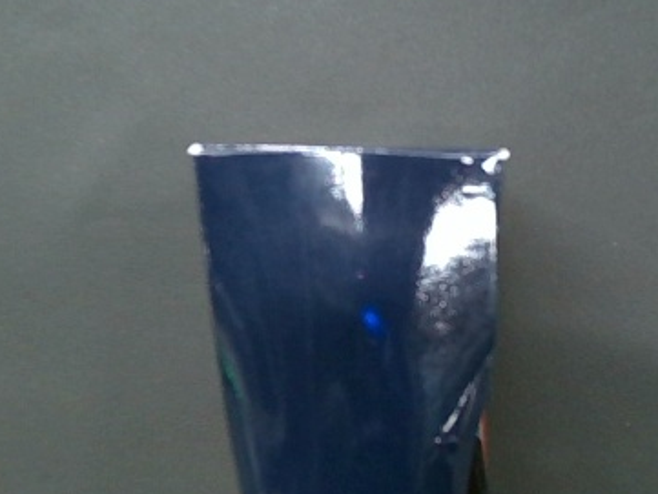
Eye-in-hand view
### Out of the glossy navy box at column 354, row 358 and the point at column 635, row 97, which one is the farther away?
point at column 635, row 97

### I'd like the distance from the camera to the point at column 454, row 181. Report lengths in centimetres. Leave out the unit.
8.9

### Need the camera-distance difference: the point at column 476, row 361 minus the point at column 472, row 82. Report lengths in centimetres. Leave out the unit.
-10.6

